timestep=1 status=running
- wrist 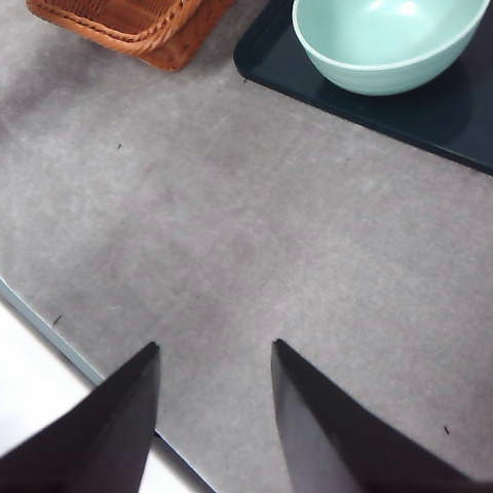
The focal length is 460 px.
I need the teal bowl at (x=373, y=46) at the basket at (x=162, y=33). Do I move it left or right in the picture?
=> left
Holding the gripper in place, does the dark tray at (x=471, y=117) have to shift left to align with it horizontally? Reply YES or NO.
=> YES
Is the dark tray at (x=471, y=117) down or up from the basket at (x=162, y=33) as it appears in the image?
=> down
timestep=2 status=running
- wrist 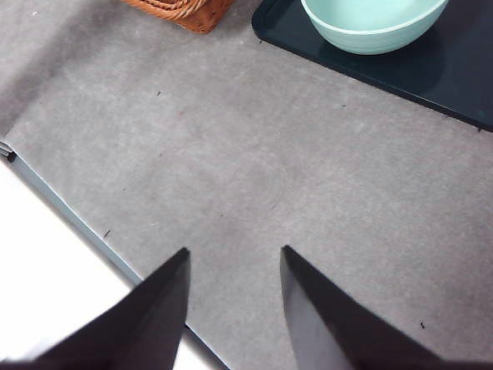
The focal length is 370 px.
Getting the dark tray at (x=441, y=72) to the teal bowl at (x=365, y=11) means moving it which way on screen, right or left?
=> left
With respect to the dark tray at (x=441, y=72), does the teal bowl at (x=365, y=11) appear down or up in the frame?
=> up
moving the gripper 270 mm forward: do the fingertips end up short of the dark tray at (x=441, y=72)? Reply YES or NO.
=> NO
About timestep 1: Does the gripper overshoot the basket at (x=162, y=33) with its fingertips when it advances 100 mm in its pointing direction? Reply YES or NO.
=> NO
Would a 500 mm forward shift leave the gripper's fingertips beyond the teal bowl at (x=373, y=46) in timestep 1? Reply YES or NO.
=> YES
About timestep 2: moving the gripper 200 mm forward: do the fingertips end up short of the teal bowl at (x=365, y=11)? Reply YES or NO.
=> YES
